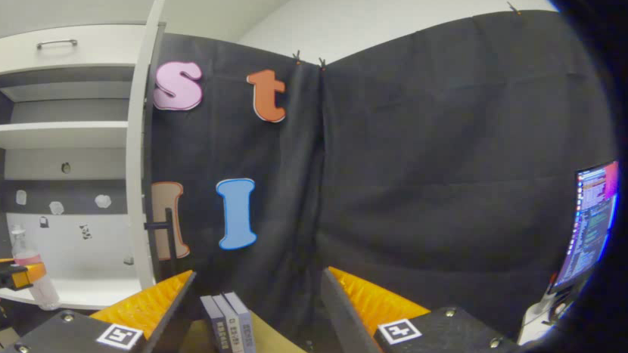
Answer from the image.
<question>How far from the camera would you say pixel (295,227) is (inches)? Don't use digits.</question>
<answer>Forty inches.</answer>
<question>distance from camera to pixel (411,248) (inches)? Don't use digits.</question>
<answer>Twenty-nine inches.</answer>
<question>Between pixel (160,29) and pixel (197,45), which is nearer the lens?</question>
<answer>Pixel (160,29).</answer>
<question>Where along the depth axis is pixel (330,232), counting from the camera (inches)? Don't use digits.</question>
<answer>Thirty-nine inches.</answer>
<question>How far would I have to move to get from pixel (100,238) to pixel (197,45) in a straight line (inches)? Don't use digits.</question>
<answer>Thirty-nine inches.</answer>
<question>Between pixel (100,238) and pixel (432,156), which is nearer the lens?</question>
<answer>Pixel (100,238).</answer>
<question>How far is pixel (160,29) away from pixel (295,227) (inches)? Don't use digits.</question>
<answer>Thirty-eight inches.</answer>
